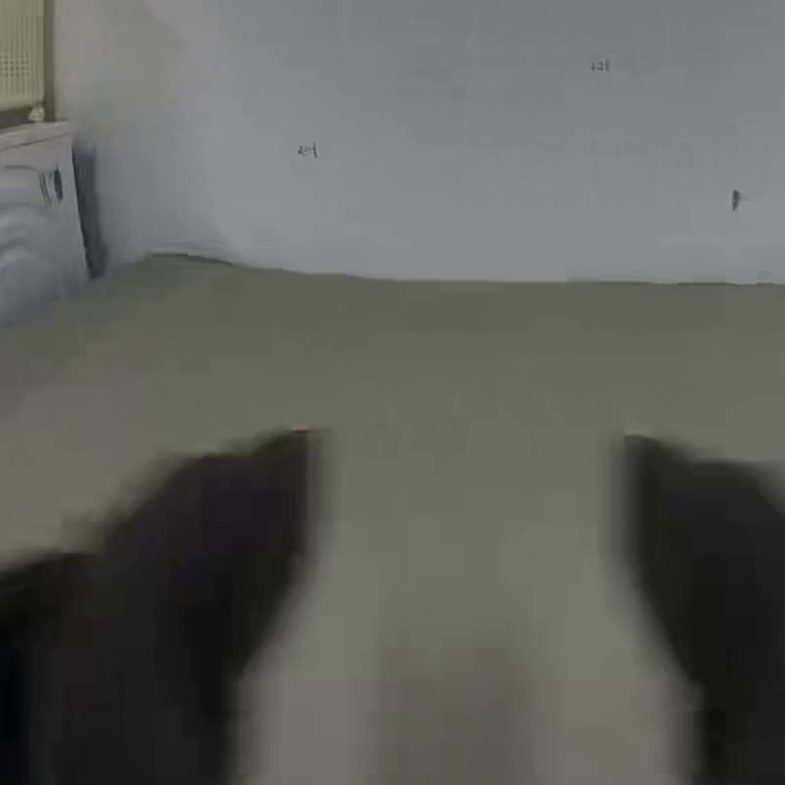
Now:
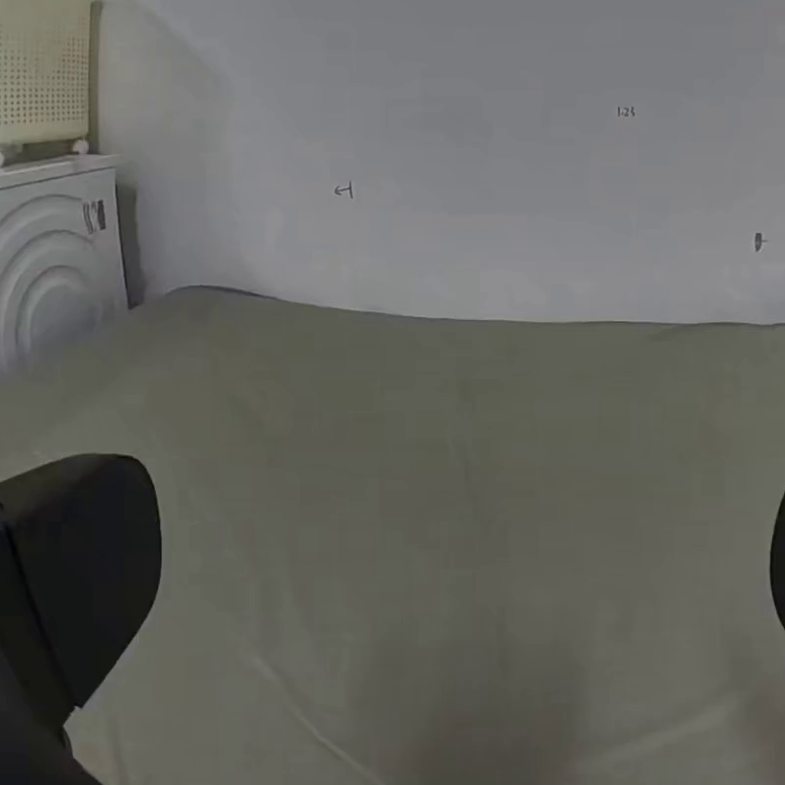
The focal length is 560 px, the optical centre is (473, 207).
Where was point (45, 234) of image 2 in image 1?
[1, 207]
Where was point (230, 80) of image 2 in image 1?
[189, 40]
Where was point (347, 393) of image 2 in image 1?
[314, 362]
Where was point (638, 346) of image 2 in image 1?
[614, 307]
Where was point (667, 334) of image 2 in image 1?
[643, 295]
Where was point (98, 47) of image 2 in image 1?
[54, 11]
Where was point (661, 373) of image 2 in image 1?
[639, 336]
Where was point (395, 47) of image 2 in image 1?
[360, 1]
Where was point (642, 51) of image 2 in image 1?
[617, 5]
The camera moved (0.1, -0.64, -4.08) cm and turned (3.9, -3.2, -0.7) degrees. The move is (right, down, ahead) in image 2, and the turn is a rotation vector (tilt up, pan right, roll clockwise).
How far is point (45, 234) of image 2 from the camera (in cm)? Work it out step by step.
In image 1: (1, 207)
Lens distortion: too large to triangulate
Depth by eye ≈ 97.7 cm
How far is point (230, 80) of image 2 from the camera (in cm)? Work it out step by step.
In image 1: (189, 40)
Lens distortion: too large to triangulate
Depth by eye ≈ 127.9 cm
